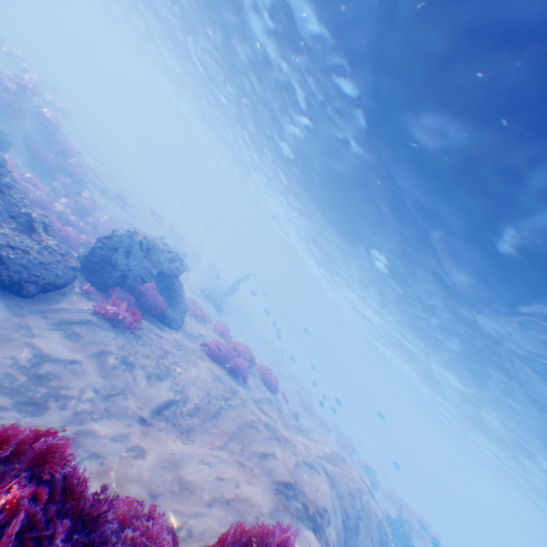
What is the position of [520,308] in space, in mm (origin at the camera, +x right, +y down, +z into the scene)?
(10404, 1491, 11500)

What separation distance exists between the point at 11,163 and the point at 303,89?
1350cm

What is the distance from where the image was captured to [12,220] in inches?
278

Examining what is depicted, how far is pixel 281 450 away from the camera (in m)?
7.28

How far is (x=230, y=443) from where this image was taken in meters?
7.01

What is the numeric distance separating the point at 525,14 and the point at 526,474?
122ft

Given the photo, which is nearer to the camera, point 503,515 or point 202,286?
point 202,286

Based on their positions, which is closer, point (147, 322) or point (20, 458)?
point (20, 458)

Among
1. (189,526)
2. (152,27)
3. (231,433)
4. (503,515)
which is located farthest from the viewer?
(503,515)

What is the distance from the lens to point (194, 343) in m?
11.9

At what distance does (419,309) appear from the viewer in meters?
20.8

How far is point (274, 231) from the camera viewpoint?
57.2 m

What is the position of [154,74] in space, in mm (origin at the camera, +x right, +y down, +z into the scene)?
(-22192, -36987, 50906)

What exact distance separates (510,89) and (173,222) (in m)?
37.4

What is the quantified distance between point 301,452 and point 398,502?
23901mm

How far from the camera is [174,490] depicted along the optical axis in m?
4.51

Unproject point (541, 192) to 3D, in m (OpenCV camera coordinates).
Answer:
(7.52, -2.27, 7.68)

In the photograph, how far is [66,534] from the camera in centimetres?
211

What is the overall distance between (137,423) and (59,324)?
305cm

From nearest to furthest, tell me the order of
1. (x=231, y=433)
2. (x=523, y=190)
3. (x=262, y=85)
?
(x=231, y=433), (x=523, y=190), (x=262, y=85)

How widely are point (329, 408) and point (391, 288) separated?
29.3 m

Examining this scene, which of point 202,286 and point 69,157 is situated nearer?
point 69,157

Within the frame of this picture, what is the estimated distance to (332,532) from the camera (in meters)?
5.73
